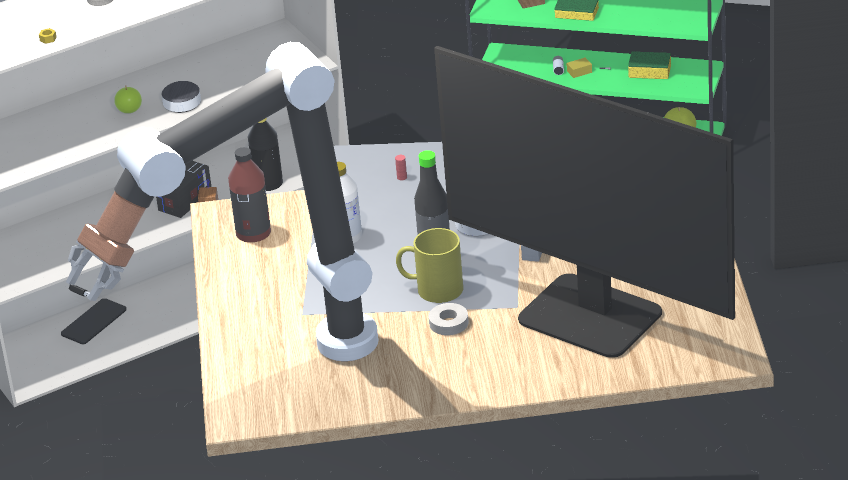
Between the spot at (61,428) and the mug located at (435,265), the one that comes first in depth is the mug located at (435,265).
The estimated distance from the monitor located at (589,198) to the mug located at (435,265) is thirty-four centimetres.
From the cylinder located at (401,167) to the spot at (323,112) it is seventy-two centimetres.
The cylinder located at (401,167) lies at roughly five hundred forty-six centimetres from the camera.
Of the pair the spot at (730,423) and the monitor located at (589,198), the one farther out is the spot at (730,423).
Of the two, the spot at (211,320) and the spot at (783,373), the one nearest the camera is the spot at (211,320).
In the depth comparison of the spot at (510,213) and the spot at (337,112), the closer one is the spot at (510,213).
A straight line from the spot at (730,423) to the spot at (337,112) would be one hundred sixteen centimetres long.
